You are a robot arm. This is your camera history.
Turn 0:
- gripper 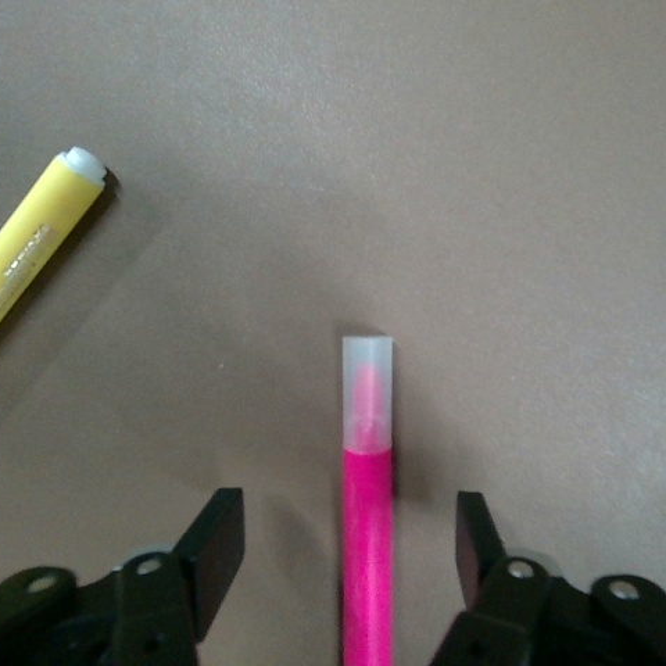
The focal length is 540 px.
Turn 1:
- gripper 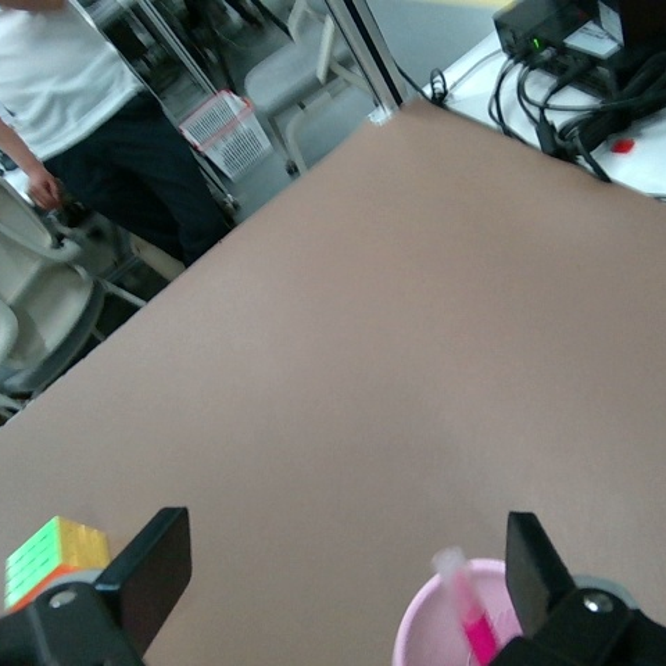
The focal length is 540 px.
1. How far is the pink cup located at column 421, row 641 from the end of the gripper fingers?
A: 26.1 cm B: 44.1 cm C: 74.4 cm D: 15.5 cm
D
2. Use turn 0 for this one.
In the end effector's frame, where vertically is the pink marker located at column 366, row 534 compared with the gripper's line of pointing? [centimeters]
Up by 0.3 cm
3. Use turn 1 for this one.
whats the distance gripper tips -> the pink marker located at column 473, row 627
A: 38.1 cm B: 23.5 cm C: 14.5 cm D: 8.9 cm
C
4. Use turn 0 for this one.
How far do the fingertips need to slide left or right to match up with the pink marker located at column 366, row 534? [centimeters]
Right by 0.6 cm
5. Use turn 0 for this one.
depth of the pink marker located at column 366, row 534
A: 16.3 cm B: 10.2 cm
A
